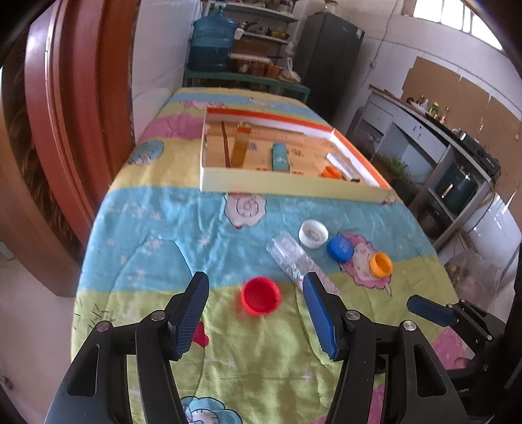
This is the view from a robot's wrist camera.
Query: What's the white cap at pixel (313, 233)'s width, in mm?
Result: around 33 millimeters
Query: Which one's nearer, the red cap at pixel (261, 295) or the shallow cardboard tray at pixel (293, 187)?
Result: the red cap
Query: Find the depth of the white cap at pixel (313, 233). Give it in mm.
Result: around 212 millimeters
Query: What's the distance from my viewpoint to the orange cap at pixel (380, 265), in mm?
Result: around 205 millimeters
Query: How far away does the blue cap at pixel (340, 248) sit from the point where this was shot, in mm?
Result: around 197 millimeters
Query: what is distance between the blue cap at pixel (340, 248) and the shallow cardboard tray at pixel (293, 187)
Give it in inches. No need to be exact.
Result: around 4 inches
